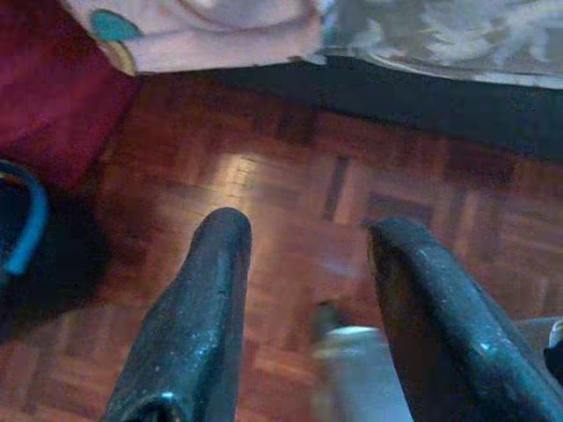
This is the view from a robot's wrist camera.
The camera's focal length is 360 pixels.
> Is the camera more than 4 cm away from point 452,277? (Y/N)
Y
